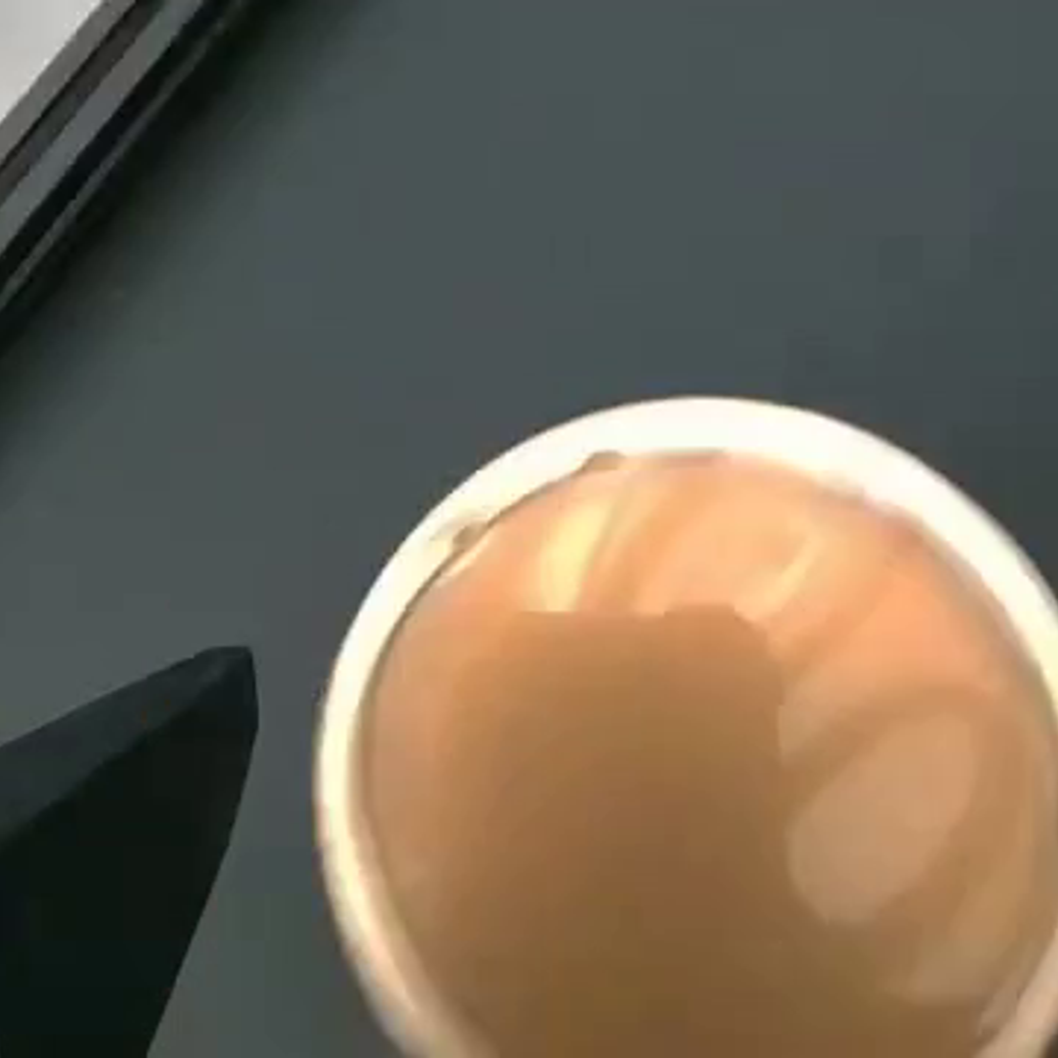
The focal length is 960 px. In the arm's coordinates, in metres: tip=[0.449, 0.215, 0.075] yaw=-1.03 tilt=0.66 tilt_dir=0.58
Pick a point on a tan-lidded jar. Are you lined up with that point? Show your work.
Tan-lidded jar: at (712, 739)
Going straight down, the gripper lands at: (595, 705)
Offset right in the image ≈ 0.008 m
Offset up in the image ≈ -0.007 m
Image right, in the arm's axes = (cos(yaw), sin(yaw)) = (cos(-1.03), sin(-1.03)) = (0.515, -0.857)
Image up, in the arm's axes = (-sin(yaw), cos(yaw)) = (0.857, 0.515)
Move = offset right × image right + offset up × image up = 0.008 × (0.515, -0.857) + (-0.007) × (0.857, 0.515) = (-0.002, -0.010) m
New position = tip + move = (0.449, 0.215) + (-0.002, -0.010) = (0.447, 0.205) m
Length of the move = √((-0.002)² + (-0.010)²) = 0.010 m
Lined up (within 0.02 m)? 0.010 < 0.02, so yes
